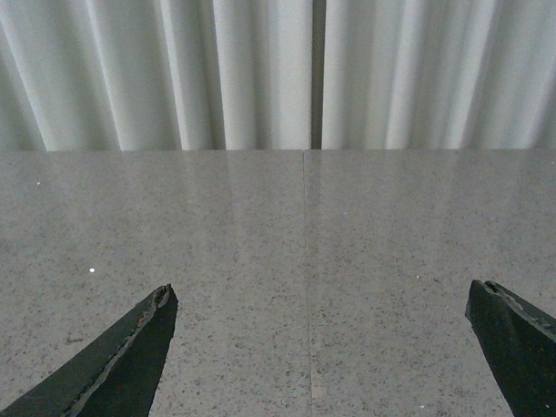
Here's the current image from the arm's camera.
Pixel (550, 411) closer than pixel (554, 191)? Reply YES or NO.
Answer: YES
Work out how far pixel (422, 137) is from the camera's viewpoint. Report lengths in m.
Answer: 0.678 m
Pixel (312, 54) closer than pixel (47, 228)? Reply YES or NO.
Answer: NO
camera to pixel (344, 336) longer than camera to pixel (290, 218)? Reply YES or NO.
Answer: NO
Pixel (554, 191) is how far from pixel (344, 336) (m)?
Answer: 0.413 m
